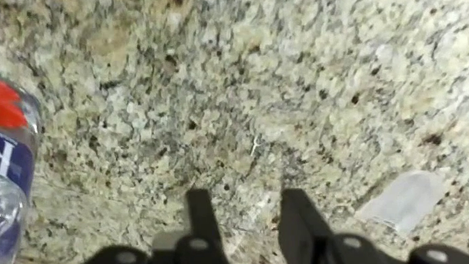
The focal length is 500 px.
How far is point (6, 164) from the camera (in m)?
0.246
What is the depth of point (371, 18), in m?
0.323
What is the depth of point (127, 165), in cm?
36.9
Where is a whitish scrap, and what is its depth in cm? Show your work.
Location: (404, 201)
Opposite edges: (381, 223), (442, 171)
Apparent size = √((442 − 381)² + (223 − 171)²) = 80 px
Real size ≈ 6.4 cm
Depth = focal length × real size ÷ apparent size = 500 × 6.4 ÷ 80 = 40.0 cm
